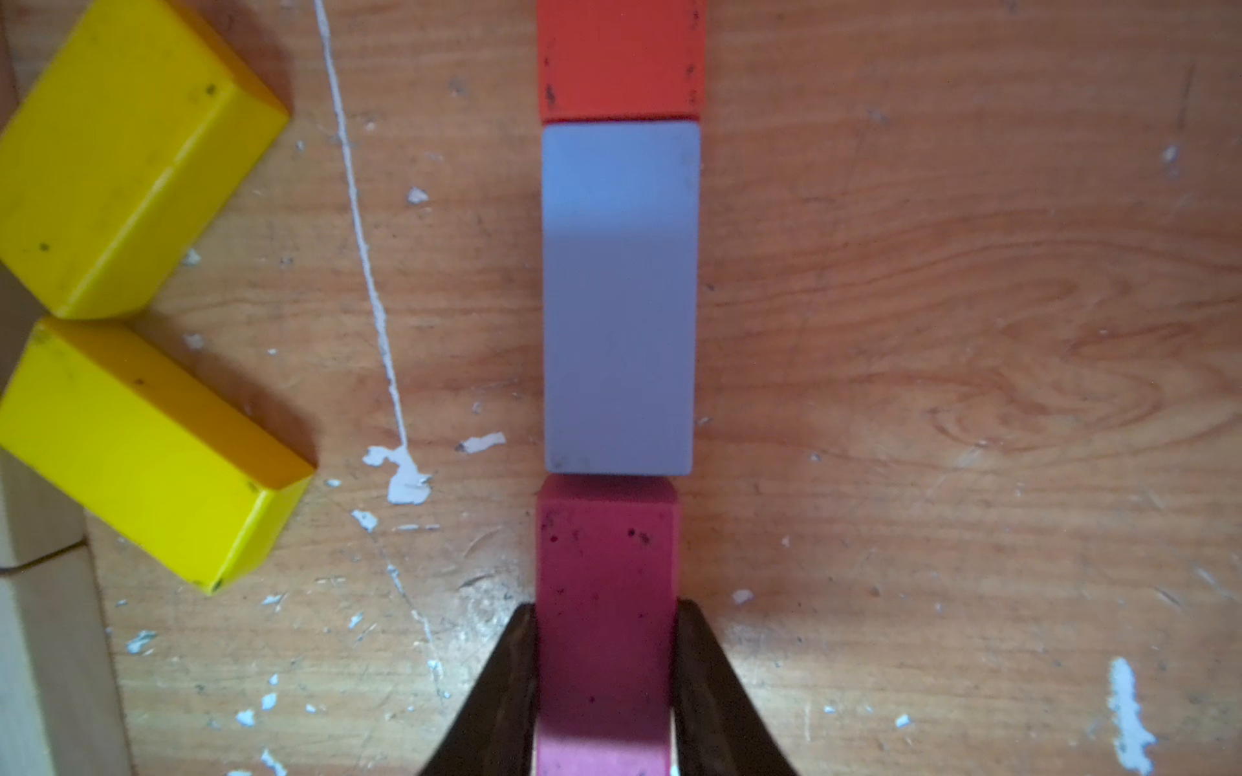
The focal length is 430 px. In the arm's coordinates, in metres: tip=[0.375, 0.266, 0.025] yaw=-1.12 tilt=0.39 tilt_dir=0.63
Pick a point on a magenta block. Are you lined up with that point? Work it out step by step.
Magenta block: at (606, 557)
Spot straight below the gripper: (610, 626)
Gap right in the image ≈ 0.001 m
Gap up in the image ≈ 0.020 m
Image right, in the arm's axes = (cos(yaw), sin(yaw)) = (cos(-1.12), sin(-1.12)) = (0.436, -0.900)
Image up, in the arm's axes = (-sin(yaw), cos(yaw)) = (0.900, 0.436)
Move = gap right · image right + gap up · image up = 0.001 · (0.436, -0.900) + 0.020 · (0.900, 0.436) = (0.018, 0.008) m
New position = tip + move = (0.375, 0.266) + (0.018, 0.008) = (0.393, 0.274) m
Distance to move = √(0.018² + 0.008²) = 0.01970 m
Lined up (within 0.02 m)? 0.01970 < 0.02, so yes
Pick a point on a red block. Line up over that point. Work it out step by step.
Red block: at (622, 59)
Spot straight below the gripper: (610, 626)
Gap right in the image ≈ 0.002 m
Gap up in the image ≈ 0.103 m
Image right, in the arm's axes = (cos(yaw), sin(yaw)) = (cos(-1.12), sin(-1.12)) = (0.436, -0.900)
Image up, in the arm's axes = (-sin(yaw), cos(yaw)) = (0.900, 0.436)
Move = gap right · image right + gap up · image up = 0.002 · (0.436, -0.900) + 0.103 · (0.900, 0.436) = (0.094, 0.043) m
New position = tip + move = (0.375, 0.266) + (0.094, 0.043) = (0.469, 0.309) m
Distance to move = √(0.094² + 0.043²) = 0.103 m
Lined up to begin with (within 0.02 m)? 0.103 ≥ 0.02, so no
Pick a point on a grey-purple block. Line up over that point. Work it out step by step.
Grey-purple block: at (619, 295)
Spot straight below the gripper: (610, 626)
Gap right in the image ≈ 0.002 m
Gap up in the image ≈ 0.066 m
Image right, in the arm's axes = (cos(yaw), sin(yaw)) = (cos(-1.12), sin(-1.12)) = (0.436, -0.900)
Image up, in the arm's axes = (-sin(yaw), cos(yaw)) = (0.900, 0.436)
Move = gap right · image right + gap up · image up = 0.002 · (0.436, -0.900) + 0.066 · (0.900, 0.436) = (0.060, 0.027) m
New position = tip + move = (0.375, 0.266) + (0.060, 0.027) = (0.435, 0.293) m
Distance to move = √(0.060² + 0.027²) = 0.066 m
Lined up to begin with (within 0.02 m)? 0.066 ≥ 0.02, so no
